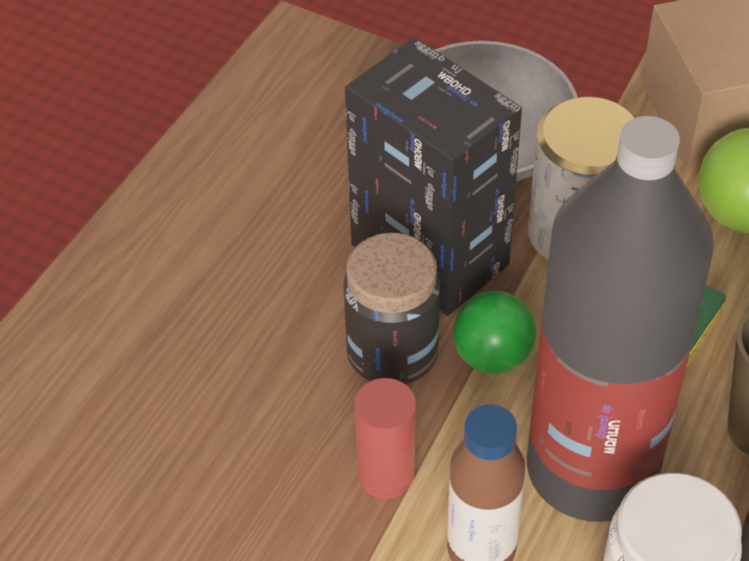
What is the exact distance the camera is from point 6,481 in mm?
1048

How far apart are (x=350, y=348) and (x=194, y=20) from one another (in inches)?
68.00

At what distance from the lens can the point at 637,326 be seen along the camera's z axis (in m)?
0.855

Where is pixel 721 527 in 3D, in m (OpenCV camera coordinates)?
(0.195, 0.139, 0.889)

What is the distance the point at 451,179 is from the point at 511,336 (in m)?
0.117

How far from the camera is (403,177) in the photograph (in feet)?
3.469

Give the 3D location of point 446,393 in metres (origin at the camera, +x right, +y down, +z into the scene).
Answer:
(0.050, 0.078, 1.087)

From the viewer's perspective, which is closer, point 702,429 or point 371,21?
point 702,429

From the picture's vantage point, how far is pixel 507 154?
3.451ft

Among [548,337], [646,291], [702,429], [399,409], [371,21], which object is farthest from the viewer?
[371,21]

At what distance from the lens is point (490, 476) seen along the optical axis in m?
0.911

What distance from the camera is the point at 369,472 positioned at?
101.7 centimetres

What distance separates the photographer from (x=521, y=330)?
41.60 inches

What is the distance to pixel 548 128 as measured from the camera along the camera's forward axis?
1.086 m

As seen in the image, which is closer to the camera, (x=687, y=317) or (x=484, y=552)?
(x=687, y=317)

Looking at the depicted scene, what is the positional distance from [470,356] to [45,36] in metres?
1.801

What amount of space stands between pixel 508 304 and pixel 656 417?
0.160 meters
